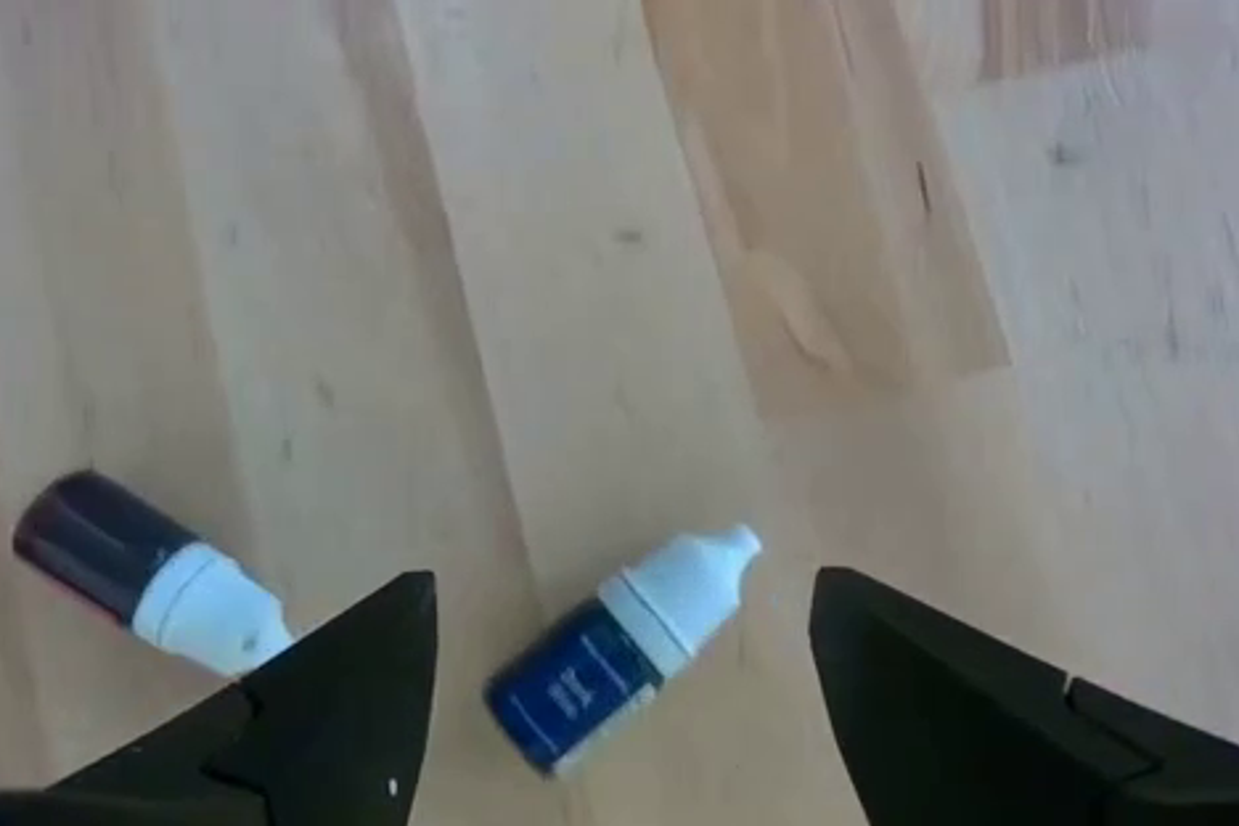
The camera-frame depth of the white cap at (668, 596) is 13 centimetres.
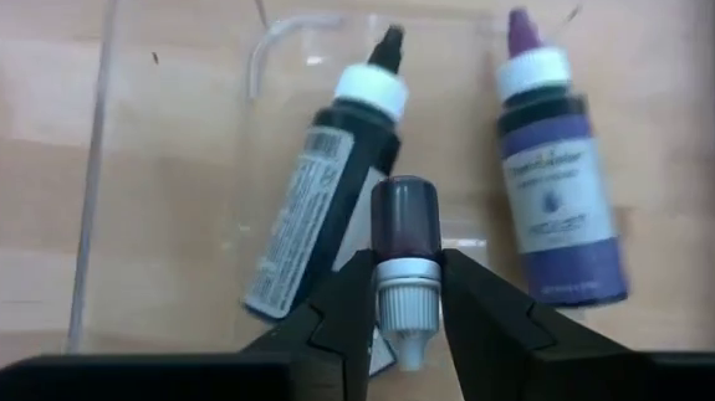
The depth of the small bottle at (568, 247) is 14 centimetres.
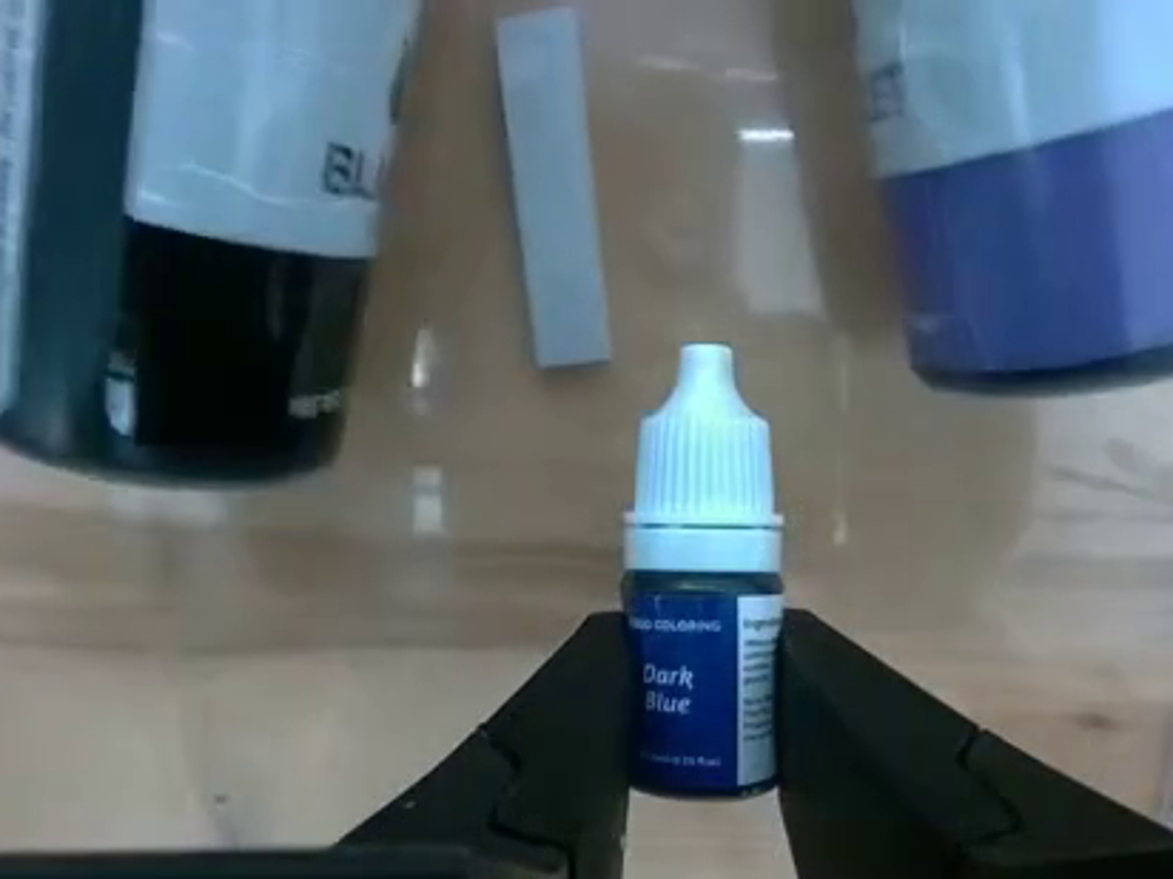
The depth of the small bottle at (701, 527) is 10 centimetres.
